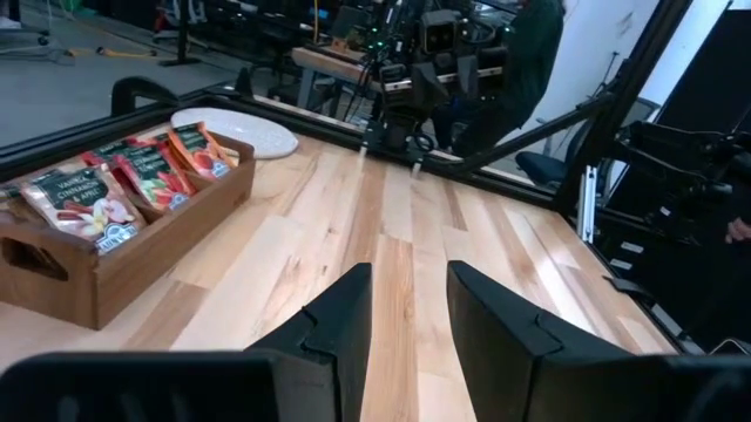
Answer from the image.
Q: To center the gripper on the wooden tray seen at [82, 293], go left or right?
A: left
Q: In the approach direction, what's the distance between the fingertips and the wooden tray seen at [82, 293]? Give it in centimetres. Number only.
A: 10.8
Q: In the eye-in-hand camera, how far vertically is the wooden tray seen at [82, 293] from the gripper's approach line? Give it in centimetres. Number only. Use signs: + is down.
A: 7.1
